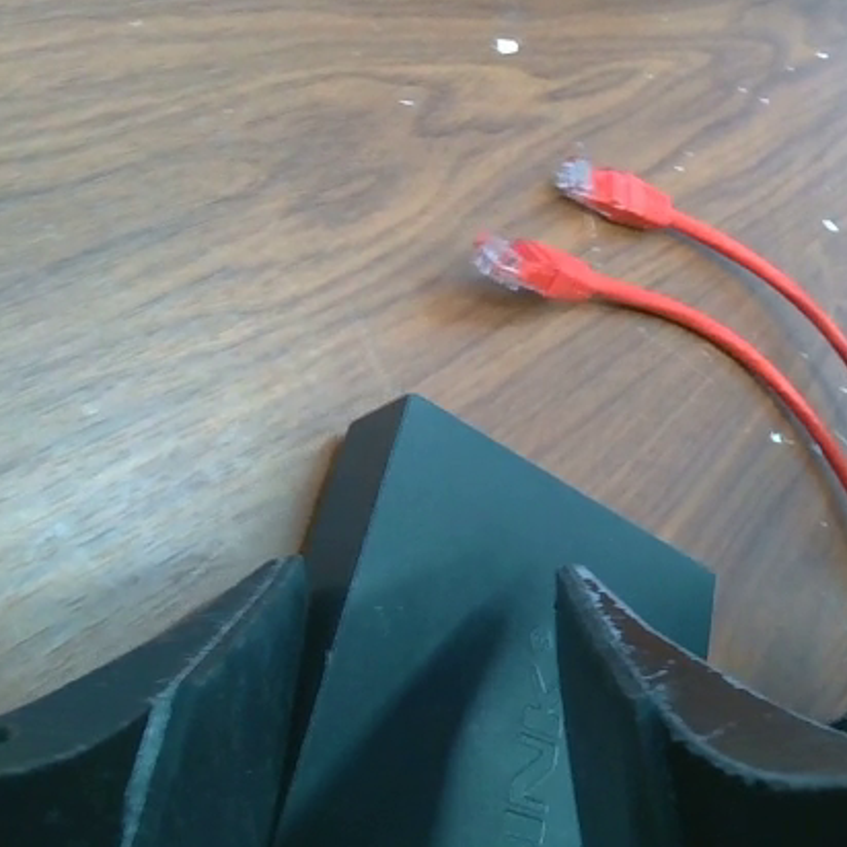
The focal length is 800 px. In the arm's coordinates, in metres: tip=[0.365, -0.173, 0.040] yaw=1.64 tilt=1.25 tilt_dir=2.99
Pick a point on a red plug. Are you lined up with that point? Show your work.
Red plug: at (617, 196)
Going straight down, the gripper lands at: (429, 580)
Gap right in the image ≈ 0.081 m
Gap up in the image ≈ 0.135 m
Image right, in the arm's axes = (cos(yaw), sin(yaw)) = (cos(1.64), sin(1.64)) = (-0.069, 0.998)
Image up, in the arm's axes = (-sin(yaw), cos(yaw)) = (-0.998, -0.069)
Move = gap right × image right + gap up × image up = 0.081 × (-0.069, 0.998) + 0.135 × (-0.998, -0.069) = (-0.140, 0.072) m
Target = tip + move = (0.365, -0.173) + (-0.140, 0.072) = (0.225, -0.101) m
Length of the move = √((-0.140)² + 0.072²) = 0.157 m
Lined up (within 0.02 m)? 0.157 ≥ 0.02, so no
